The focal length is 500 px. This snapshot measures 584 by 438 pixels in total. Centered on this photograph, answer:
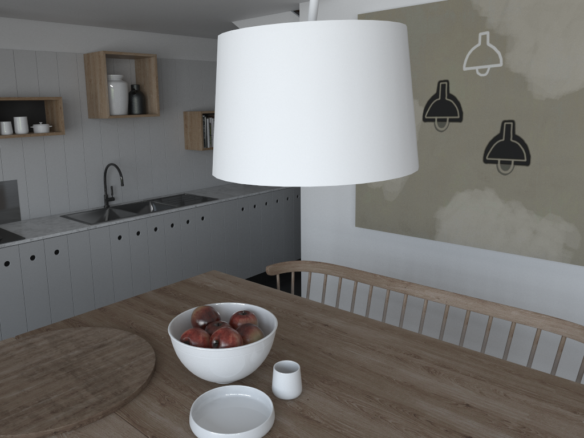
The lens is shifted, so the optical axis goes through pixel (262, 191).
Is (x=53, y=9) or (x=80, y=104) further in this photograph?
(x=80, y=104)

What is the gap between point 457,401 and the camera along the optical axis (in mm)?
1329

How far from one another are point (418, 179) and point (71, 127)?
8.45 ft

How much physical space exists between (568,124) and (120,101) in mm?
2923

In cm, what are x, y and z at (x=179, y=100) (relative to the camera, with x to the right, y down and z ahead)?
(-75, -82, 452)

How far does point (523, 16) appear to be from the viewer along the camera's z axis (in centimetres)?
225

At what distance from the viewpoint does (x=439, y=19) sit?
2505 millimetres

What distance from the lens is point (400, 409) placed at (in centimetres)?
130

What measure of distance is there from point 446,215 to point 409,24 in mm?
1012

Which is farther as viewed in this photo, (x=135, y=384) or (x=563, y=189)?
(x=563, y=189)

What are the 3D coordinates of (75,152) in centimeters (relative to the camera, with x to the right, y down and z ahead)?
(-143, -30, 386)

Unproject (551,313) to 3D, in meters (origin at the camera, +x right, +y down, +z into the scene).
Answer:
(1.37, 0.58, 2.40)

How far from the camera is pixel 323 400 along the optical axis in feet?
4.43

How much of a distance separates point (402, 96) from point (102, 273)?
298cm

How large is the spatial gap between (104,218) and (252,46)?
3.30m

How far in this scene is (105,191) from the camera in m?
4.01

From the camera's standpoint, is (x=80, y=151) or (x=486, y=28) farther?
(x=80, y=151)

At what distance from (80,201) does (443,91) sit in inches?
109

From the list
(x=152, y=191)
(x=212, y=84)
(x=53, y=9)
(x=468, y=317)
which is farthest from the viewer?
(x=212, y=84)

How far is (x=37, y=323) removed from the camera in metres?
3.20

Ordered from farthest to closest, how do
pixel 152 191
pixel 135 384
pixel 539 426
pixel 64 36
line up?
pixel 152 191 → pixel 64 36 → pixel 135 384 → pixel 539 426

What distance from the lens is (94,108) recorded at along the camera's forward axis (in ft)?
12.5

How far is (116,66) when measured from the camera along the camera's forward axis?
4.03 meters
